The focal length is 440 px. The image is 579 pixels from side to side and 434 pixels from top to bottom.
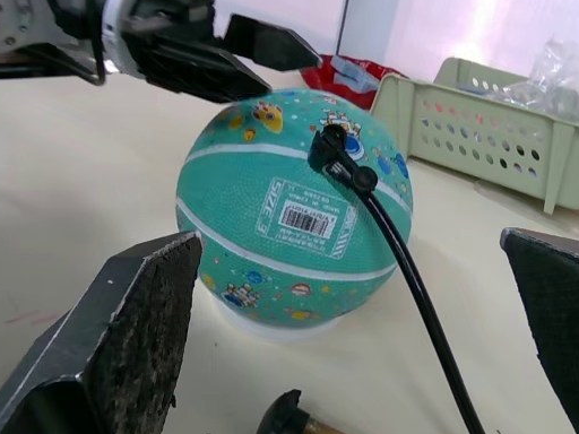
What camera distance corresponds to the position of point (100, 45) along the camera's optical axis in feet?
0.930

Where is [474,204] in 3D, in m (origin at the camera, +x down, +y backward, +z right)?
(-0.016, -0.541, 0.230)

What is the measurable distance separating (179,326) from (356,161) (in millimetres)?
207

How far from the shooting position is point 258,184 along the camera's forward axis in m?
0.267

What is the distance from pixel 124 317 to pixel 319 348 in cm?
27.0

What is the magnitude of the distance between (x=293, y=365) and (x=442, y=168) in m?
0.418

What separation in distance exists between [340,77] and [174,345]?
0.842 metres

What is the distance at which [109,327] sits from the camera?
0.204 ft

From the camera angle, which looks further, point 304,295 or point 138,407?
point 304,295

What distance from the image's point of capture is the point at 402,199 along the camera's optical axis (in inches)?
11.70

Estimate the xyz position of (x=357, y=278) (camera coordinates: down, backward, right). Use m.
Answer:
(0.040, -0.284, 0.044)

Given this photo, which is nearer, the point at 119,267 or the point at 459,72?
the point at 119,267

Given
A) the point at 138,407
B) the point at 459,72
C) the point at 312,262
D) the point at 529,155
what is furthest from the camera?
the point at 459,72

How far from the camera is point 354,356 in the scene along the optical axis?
12.47 inches

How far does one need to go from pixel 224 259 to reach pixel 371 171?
108mm

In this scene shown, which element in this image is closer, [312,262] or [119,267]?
[119,267]

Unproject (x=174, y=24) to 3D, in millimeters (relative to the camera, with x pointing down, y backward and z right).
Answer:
(-119, -273, -71)

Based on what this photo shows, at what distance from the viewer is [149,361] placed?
2.87 inches

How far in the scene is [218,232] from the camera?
0.279 meters

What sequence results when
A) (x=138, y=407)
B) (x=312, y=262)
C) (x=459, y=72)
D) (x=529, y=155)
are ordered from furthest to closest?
(x=459, y=72) > (x=529, y=155) > (x=312, y=262) > (x=138, y=407)

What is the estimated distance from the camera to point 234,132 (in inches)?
11.18

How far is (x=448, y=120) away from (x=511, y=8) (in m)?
0.380

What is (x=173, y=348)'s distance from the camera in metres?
0.084
